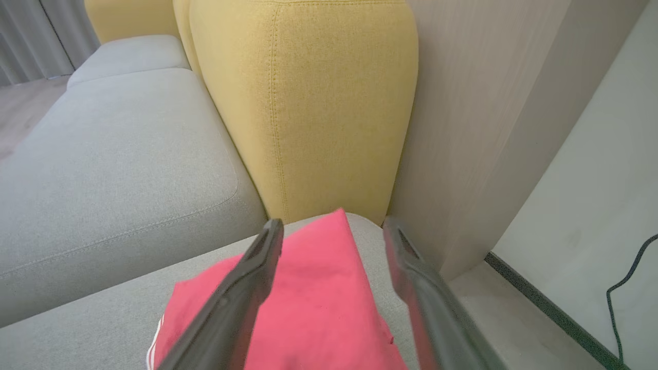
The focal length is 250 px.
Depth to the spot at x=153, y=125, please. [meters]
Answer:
0.708 m
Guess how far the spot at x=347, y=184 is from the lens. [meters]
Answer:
0.514 m
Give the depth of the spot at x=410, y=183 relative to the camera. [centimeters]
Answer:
60.8 cm
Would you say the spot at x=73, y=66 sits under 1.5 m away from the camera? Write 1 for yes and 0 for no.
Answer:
0
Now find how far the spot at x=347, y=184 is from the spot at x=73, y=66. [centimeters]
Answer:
362.5 cm
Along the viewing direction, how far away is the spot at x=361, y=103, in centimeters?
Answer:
41.3 cm
